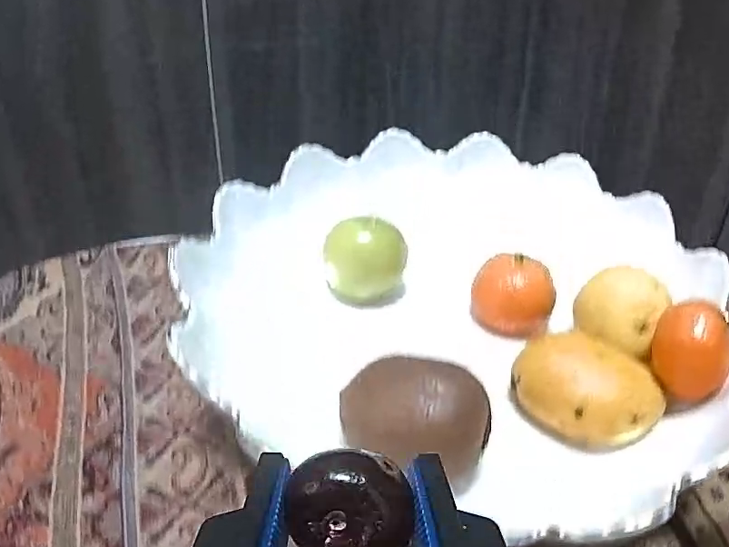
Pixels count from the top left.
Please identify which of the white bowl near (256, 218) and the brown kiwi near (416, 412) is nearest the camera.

The brown kiwi

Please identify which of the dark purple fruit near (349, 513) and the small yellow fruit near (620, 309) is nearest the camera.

The dark purple fruit

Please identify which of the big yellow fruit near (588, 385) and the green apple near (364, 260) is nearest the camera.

The big yellow fruit

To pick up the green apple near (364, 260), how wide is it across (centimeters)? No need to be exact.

5 cm

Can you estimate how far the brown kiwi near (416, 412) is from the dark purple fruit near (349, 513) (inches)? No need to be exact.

4 in

